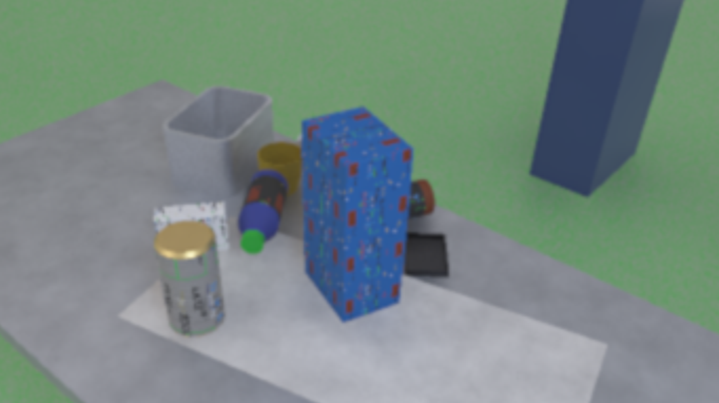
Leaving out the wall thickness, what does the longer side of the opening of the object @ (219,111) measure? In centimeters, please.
14.8

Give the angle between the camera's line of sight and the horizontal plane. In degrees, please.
34

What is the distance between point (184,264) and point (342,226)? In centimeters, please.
17.0

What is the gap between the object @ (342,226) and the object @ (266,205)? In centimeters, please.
5.6

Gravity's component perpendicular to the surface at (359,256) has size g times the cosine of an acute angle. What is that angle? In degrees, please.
90

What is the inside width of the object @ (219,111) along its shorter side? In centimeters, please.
10.2

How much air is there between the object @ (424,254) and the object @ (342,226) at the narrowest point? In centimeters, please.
3.5

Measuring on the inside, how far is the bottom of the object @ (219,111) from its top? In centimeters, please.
8.7

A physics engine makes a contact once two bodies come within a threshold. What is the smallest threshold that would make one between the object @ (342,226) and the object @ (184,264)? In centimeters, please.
11.6

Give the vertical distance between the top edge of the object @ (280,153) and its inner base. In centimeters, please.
5.3

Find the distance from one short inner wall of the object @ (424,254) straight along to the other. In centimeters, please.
7.5

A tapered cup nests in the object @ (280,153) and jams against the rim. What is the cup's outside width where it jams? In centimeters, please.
6.4

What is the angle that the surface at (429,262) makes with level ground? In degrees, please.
4

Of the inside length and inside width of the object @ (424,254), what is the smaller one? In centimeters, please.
5.0

